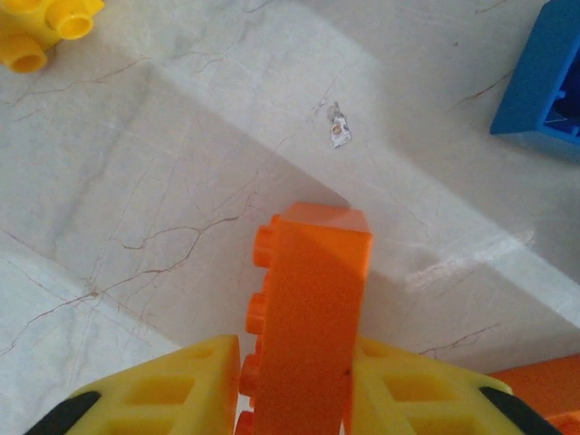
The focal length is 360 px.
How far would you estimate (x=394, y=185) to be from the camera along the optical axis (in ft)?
0.32

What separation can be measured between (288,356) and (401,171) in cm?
5.6

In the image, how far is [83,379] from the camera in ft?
0.38

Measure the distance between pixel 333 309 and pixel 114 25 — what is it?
9.3 cm

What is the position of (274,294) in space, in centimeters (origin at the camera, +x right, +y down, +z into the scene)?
(-0.2, 1.5, 7.1)

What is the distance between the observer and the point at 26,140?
0.337ft

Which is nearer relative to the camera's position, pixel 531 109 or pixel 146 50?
pixel 531 109

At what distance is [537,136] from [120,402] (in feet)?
0.31

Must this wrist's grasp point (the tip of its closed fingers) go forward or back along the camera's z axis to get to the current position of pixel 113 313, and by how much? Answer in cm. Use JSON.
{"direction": "forward", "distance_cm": 1.8}

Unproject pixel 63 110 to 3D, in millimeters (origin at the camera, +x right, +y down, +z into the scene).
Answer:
(-63, -31, 100)

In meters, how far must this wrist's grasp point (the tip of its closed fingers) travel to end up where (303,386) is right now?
0.02

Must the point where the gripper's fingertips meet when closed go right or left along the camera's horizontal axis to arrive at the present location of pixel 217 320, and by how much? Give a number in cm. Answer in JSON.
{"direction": "left", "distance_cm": 2.1}

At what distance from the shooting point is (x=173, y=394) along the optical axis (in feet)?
0.23

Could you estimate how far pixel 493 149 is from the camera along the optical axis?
0.306ft

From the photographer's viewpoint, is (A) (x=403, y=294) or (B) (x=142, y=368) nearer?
(B) (x=142, y=368)

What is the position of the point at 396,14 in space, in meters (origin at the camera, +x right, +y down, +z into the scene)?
(0.028, -0.052, 0.089)

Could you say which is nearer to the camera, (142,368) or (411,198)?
(142,368)

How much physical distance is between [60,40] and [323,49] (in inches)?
2.84

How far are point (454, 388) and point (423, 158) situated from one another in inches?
2.24

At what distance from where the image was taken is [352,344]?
0.07 m

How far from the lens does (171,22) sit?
0.09 m

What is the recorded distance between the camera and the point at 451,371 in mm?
69

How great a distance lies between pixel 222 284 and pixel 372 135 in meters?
0.06

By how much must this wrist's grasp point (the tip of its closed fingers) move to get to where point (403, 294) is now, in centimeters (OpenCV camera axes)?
(3.3, -1.4, 0.9)

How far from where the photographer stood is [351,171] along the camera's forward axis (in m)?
0.10
